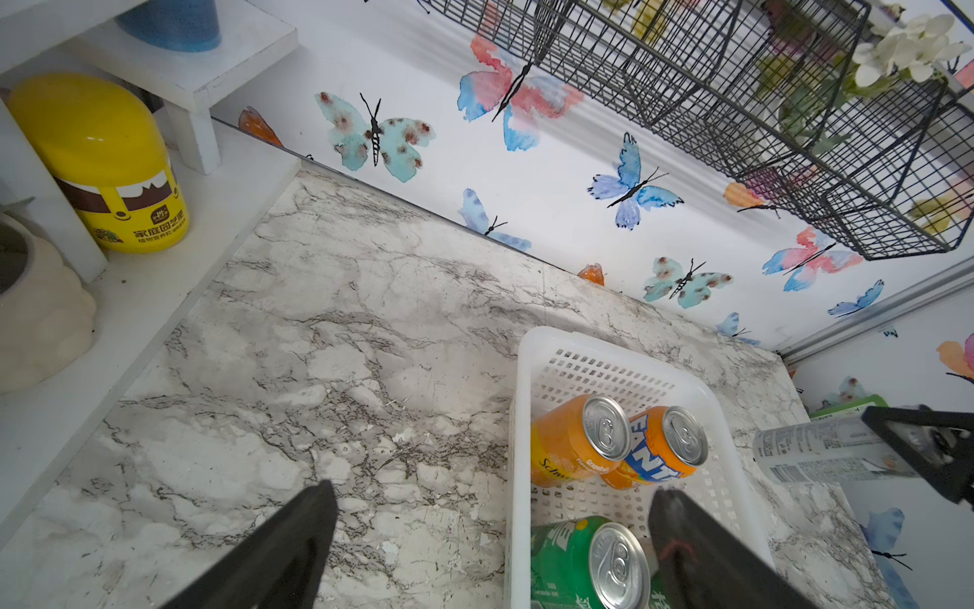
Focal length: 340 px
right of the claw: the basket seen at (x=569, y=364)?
Yes
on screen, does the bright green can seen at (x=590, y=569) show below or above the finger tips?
Below
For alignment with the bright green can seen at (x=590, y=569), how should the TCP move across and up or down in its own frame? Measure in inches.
2.6 in right, then 6.4 in down
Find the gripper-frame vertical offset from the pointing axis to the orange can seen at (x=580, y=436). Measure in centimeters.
12.8 cm down
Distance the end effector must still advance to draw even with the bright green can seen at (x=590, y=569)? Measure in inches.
2.7 in
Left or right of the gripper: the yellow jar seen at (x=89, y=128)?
Left
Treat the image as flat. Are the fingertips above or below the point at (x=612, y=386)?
Below
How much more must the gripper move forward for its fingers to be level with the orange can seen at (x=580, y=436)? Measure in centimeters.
14.7 cm
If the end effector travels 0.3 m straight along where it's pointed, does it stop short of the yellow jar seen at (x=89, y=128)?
No
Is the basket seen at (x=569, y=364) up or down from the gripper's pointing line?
Down
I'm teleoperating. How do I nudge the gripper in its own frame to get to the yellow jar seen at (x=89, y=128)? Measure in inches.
11.0 in left, then 3.4 in up, then 8.0 in forward
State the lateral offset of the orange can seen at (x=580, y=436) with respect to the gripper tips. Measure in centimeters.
7.3 cm right
